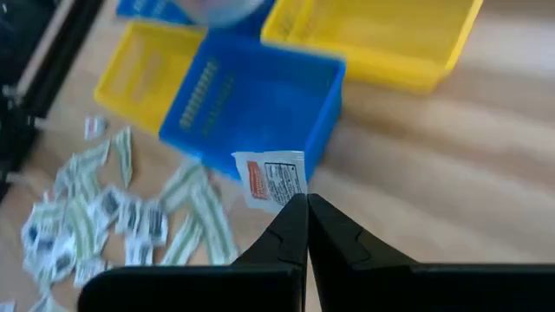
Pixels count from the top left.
Between the spot at column 192, row 135 and the spot at column 332, row 76, the more distant from the lens is the spot at column 192, row 135.
Relative to the camera, the spot at column 307, row 99 sits at a depth of 268 mm.
From where the picture was taken, the spot at column 154, row 97 is about 375 mm away.
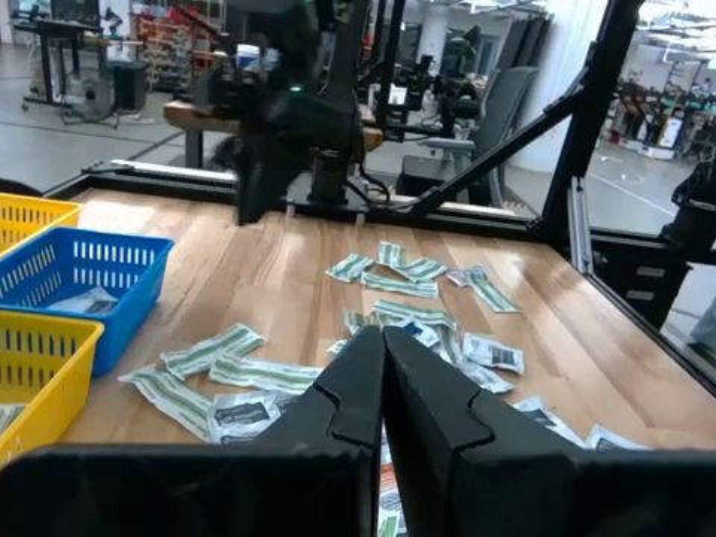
Between the spot at column 558, row 33 and the spot at column 485, row 112, the more distant from the lens is the spot at column 558, row 33.
Relative to the camera, the spot at column 439, row 245 sits at a depth of 710 mm.
From where the picture was taken, the spot at column 376, row 361 is about 87 mm away.
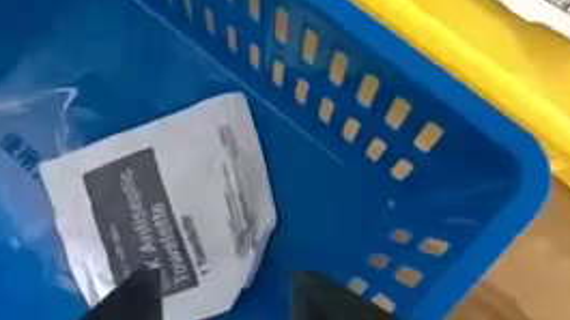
Between the spot at column 263, row 190 and the spot at column 491, row 196, the more distant from the lens is the spot at column 263, row 190.
Relative to the camera, the spot at column 29, row 5 sits at a depth of 182 mm.
From where the picture was taken, the spot at column 280, row 288 is about 167 mm away.
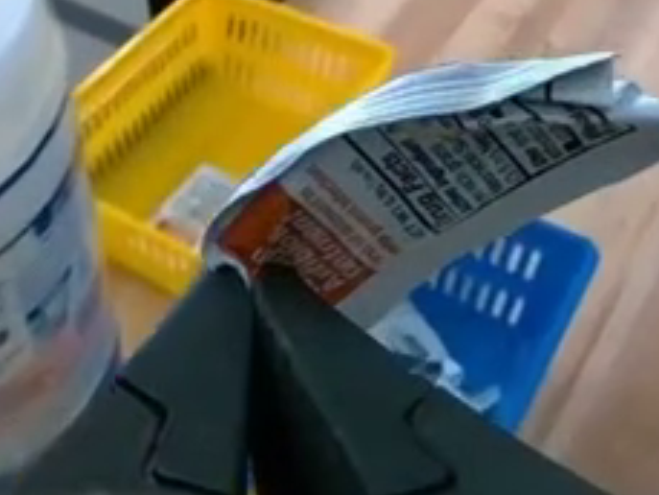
Between the spot at column 372, row 395 and the spot at column 605, row 257, the more distant from the lens is the spot at column 605, row 257.
Relative to the camera, the spot at column 444, row 332 sits at a depth of 402 mm.
From where the picture was taken, the spot at column 234, row 228 is about 102 mm away.
